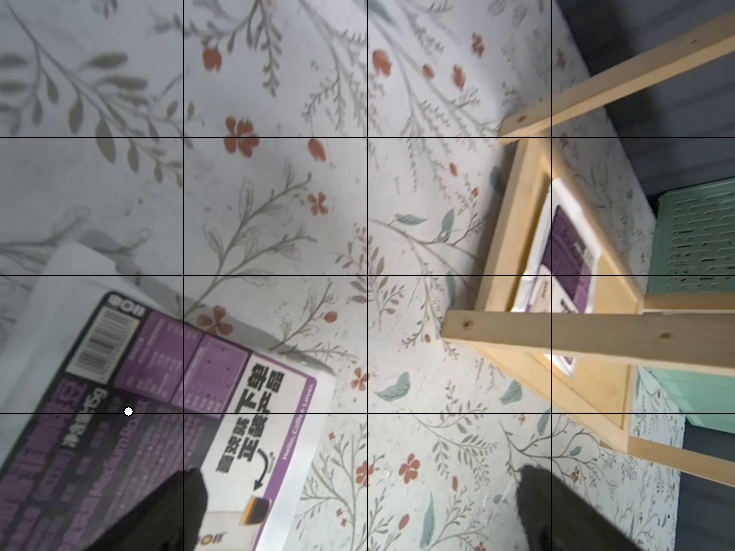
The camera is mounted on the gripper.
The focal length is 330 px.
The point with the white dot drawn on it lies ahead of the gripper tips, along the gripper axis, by 2 centimeters.
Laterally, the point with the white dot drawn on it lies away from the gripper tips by 8 centimeters left.
